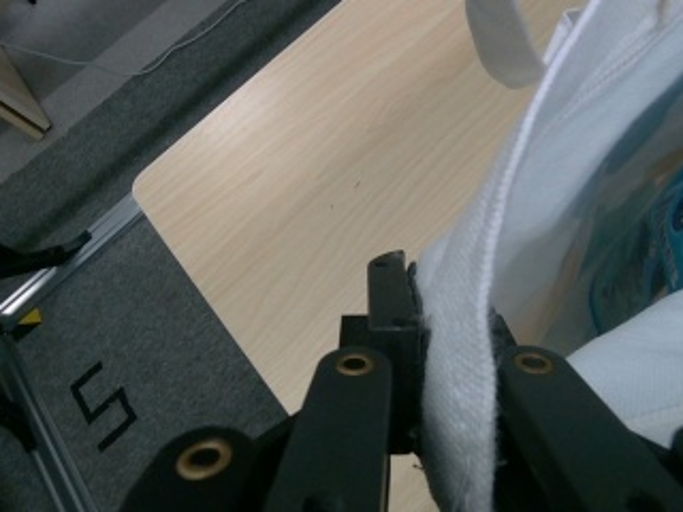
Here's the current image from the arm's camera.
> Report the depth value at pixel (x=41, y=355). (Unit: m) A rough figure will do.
~1.49 metres.
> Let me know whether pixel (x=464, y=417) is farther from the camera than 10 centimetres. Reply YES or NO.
NO.
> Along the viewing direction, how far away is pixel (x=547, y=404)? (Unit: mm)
~62 millimetres.
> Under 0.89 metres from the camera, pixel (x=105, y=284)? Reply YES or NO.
NO.
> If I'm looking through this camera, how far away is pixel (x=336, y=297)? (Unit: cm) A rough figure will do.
~44 centimetres.
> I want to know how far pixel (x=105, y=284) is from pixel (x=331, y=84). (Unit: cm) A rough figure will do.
~126 centimetres.
